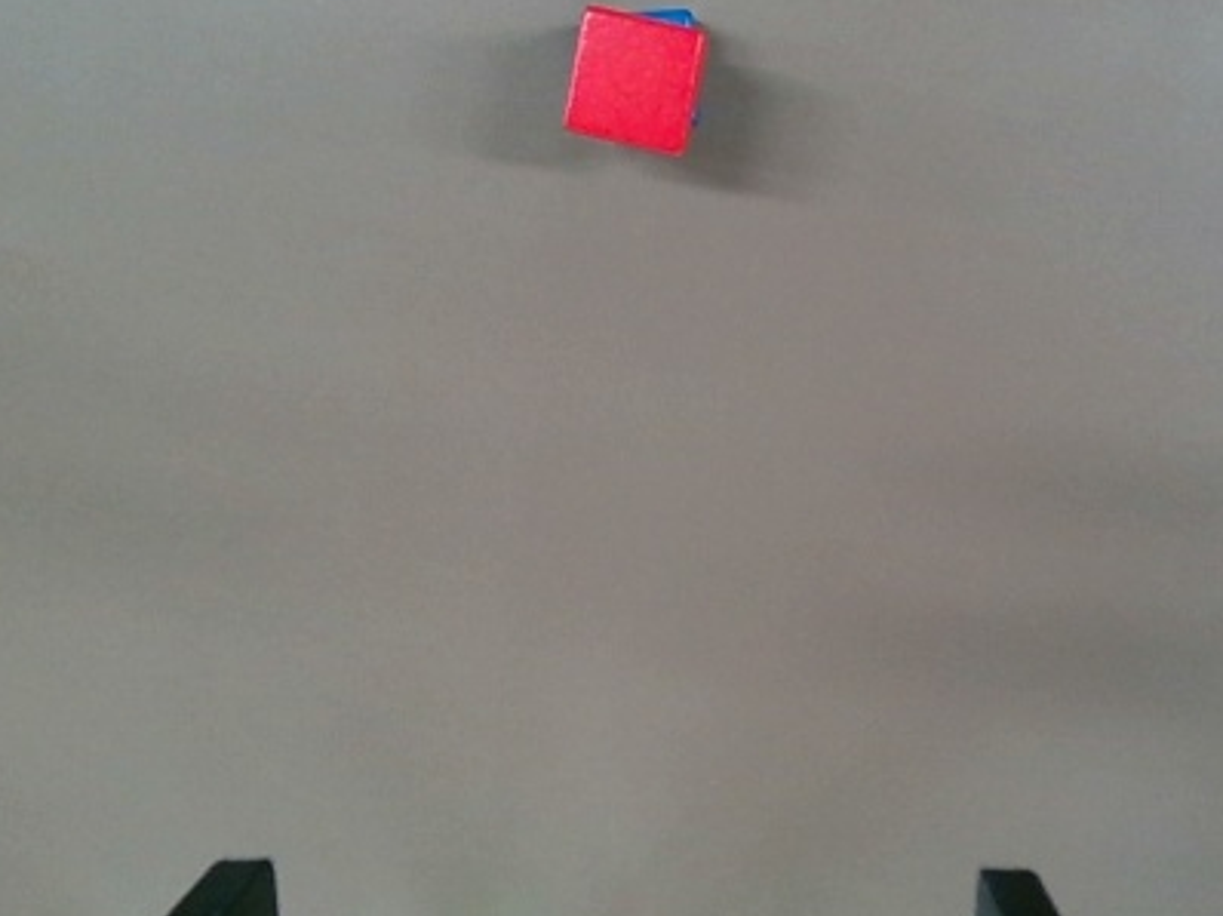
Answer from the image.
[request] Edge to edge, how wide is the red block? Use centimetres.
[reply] I'd say 5.1 cm.
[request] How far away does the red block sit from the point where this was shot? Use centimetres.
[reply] Somewhere near 48.3 cm.
